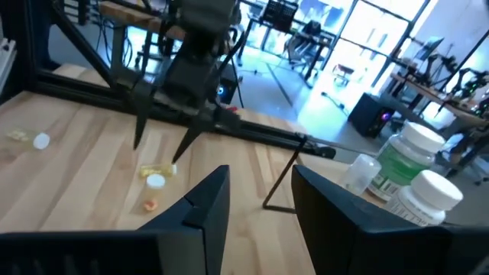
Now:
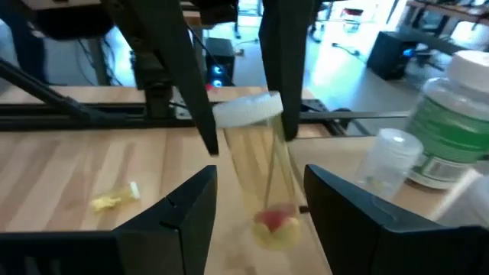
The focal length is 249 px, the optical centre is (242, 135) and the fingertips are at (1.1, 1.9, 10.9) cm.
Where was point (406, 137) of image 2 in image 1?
[375, 162]
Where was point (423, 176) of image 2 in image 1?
[380, 191]
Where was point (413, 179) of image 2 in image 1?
[373, 192]
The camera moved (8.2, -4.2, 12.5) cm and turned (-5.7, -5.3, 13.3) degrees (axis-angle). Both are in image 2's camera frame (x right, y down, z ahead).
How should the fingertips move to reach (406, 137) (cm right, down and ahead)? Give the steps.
Same point in image 1: (375, 162)
Lens distortion: small
With the camera's turn undone = (375, 162) rotated by (5.7, 5.3, -13.3) degrees = (406, 102)
Disparity in y = 102 - 137 = -35 px
Pixels from centre = 102 - 135 = -33 px
Depth = (focal length · move down - pixels from centre · move ahead) / disparity = (249 · (-4.2) - (-33) · 12.5) / (-35) = (-1045.8 - (-412.5)) / (-35) = -633.3 / (-35) = 18.1 cm
Right of the camera = (x - centre x) · depth / focal length = (406 - 242) · 18.1 / 249 = 11.9 cm
Down from the camera = (y - centre y) · depth / focal length = (137 - 135) · 18.1 / 249 = 0.1 cm
From the fingertips = (right, down, depth) - fingertips = (11.9, 0.1, 18.1) - (1.1, 1.9, 10.9) = (10.8, -1.8, 7.2) cm
Would the fingertips close on that exact spot? no
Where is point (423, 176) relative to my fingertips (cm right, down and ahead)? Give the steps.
Same point in image 1: (380, 191)
Lens distortion: small
With the camera's turn undone = (380, 191) rotated by (5.7, 5.3, -13.3) degrees = (417, 131)
Disparity in y = 131 - 176 = -45 px
Pixels from centre = 131 - 135 = -4 px
Depth = (focal length · move down - pixels from centre · move ahead) / disparity = (249 · (-4.2) - (-4) · 12.5) / (-45) = (-1045.8 - (-50)) / (-45) = -995.8 / (-45) = 22.1 cm
Right of the camera ≈ 16.3 cm
Down from the camera ≈ 3.7 cm
From the fingertips = (right, down, depth) - fingertips = (16.3, 3.7, 22.1) - (1.1, 1.9, 10.9) = (15.2, 1.8, 11.2) cm
Would the fingertips close on that exact spot? no
